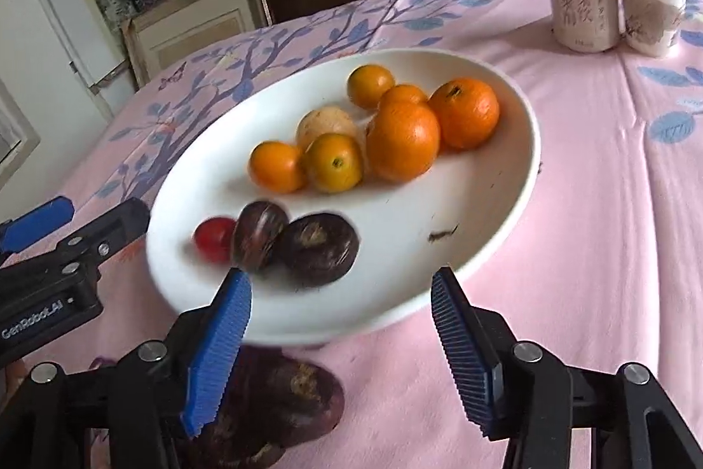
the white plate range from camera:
195 millimetres
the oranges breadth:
41 millimetres
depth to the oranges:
207 millimetres
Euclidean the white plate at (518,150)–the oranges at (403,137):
63 millimetres
